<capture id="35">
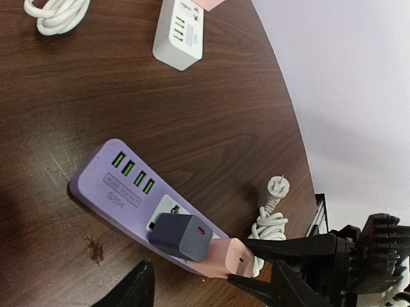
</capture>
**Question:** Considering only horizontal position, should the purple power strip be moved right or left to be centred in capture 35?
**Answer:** Right

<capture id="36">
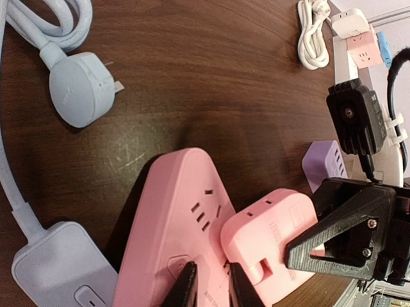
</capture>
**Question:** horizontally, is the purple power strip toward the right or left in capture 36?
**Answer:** Right

